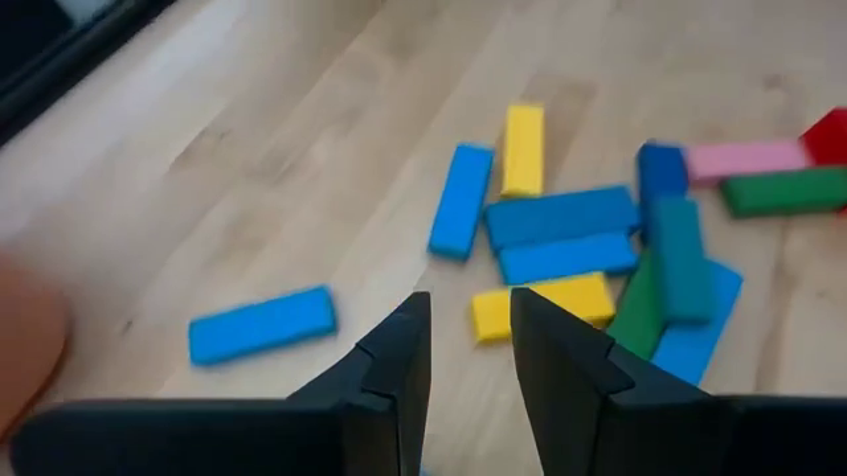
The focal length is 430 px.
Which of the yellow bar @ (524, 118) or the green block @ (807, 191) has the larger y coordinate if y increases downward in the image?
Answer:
The green block
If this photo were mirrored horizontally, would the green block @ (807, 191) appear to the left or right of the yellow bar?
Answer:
Left
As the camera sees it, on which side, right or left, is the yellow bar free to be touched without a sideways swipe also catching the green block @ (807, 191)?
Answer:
Left
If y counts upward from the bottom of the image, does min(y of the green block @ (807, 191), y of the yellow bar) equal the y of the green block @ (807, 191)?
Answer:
Yes
